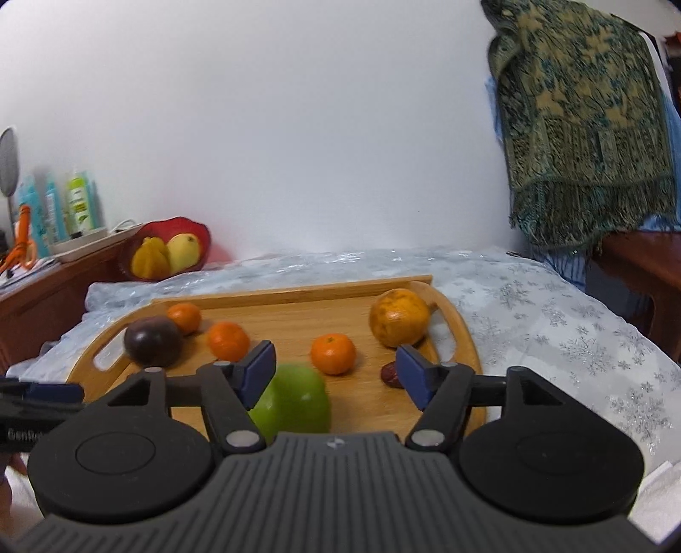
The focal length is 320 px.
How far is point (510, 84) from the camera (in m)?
0.537
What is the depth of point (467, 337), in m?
0.217
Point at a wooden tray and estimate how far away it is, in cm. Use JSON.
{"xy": [292, 317], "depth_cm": 34.0}
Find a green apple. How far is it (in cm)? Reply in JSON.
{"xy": [294, 404], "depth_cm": 15.2}
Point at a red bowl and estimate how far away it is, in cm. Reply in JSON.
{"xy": [178, 225], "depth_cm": 67.1}
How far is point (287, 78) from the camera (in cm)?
61.1
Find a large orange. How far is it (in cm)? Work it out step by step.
Position in the image: (398, 315)
Edges: (369, 317), (429, 317)
Size in pixels = 429 - 369 = 60 px
Real size ~ 5.0 cm
Distance from the camera = focal length * real size / size in pixels = 320 * 5.0 / 60 = 26.7 cm
